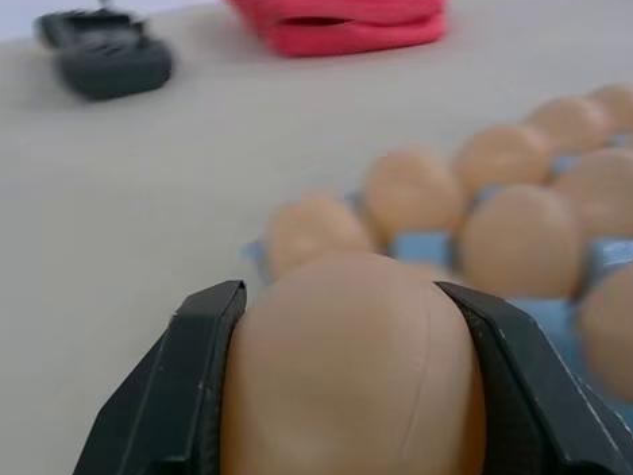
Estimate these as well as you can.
[INFO] depth of the spot at pixel (342, 343) (mm): 70
[INFO] viewer distance to the egg at (350, 412) (mm): 66
[INFO] Distance (the egg at (350, 412), the spot at pixel (389, 418)) (mm): 5
[INFO] Euclidean distance the spot at pixel (518, 413) to the spot at pixel (599, 406) (mm): 10
[INFO] deeper object, the spot at pixel (518, 413) vs the spot at pixel (562, 274): spot at pixel (562, 274)
